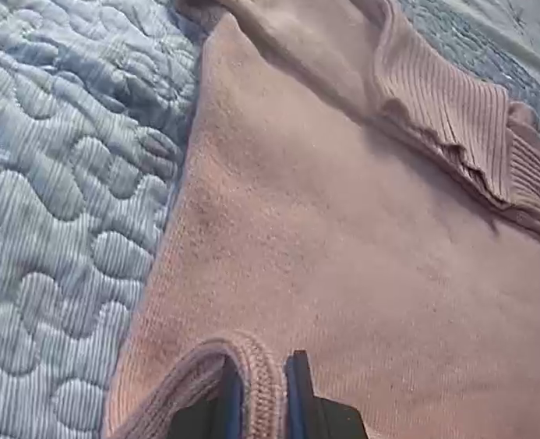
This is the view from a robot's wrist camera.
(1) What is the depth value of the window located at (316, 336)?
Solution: Window not visible
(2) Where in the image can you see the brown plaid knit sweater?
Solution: Not in this picture
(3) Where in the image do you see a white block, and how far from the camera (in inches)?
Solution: Not in this picture
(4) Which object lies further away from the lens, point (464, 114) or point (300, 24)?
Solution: Point (464, 114)
